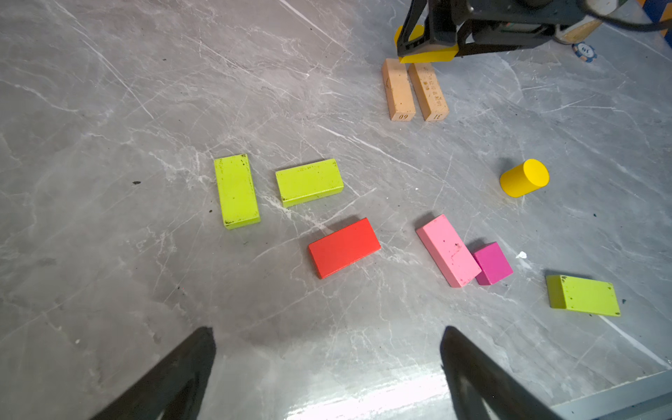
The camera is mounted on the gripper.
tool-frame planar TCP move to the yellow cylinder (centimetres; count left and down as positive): (-20.8, -0.2)
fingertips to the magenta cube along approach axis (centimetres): 11.5
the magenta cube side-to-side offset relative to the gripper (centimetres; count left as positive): -16.0
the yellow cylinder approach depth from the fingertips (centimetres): 16.8
